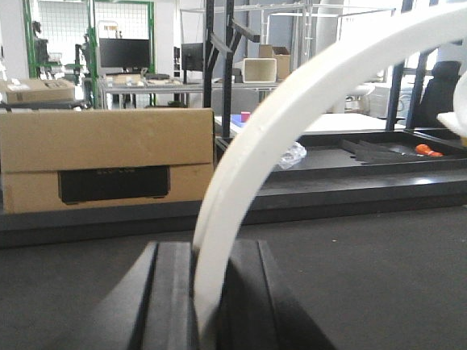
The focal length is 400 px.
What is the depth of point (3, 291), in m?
0.73
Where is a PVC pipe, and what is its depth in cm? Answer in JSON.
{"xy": [221, 221], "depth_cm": 8.6}
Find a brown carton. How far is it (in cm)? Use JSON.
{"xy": [105, 160], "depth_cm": 90.0}
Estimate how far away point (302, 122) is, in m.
0.08
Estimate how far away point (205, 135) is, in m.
0.94
